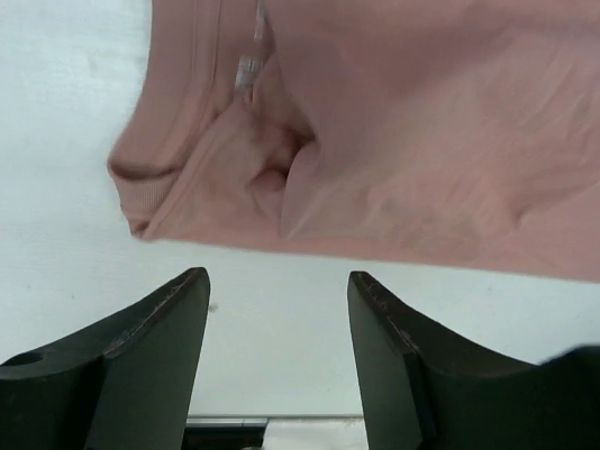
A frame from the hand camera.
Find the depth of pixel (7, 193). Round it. 22 centimetres
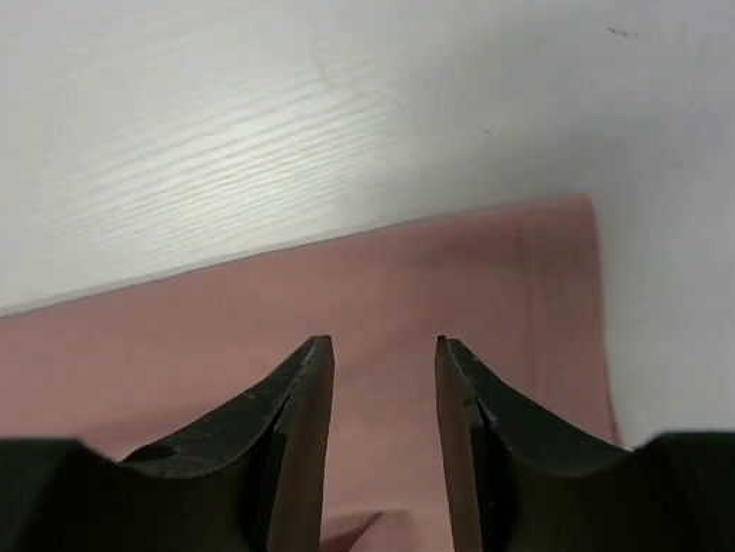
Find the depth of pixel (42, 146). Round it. 21 centimetres
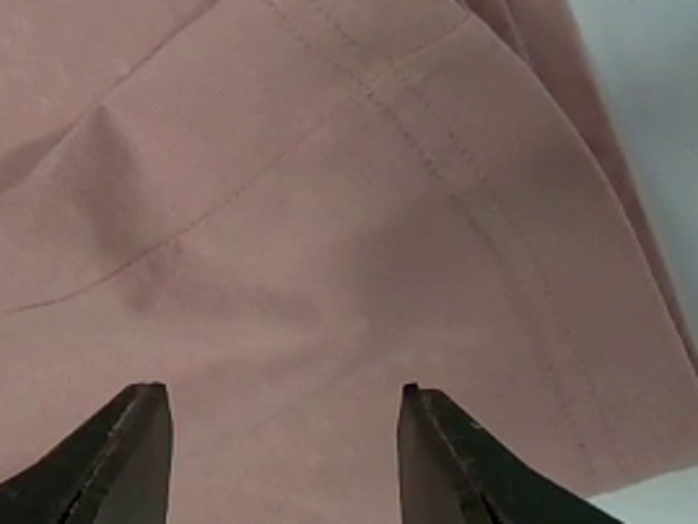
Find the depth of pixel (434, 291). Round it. 21 centimetres
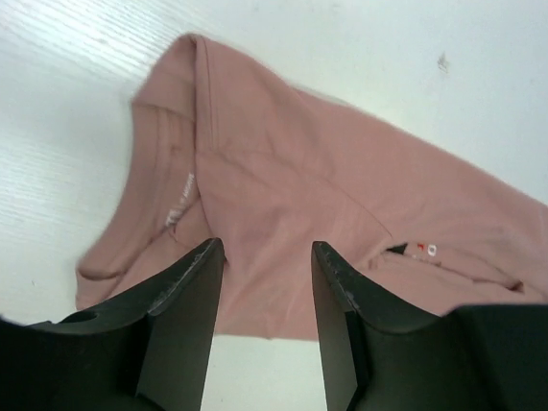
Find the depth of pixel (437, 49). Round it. 35 centimetres
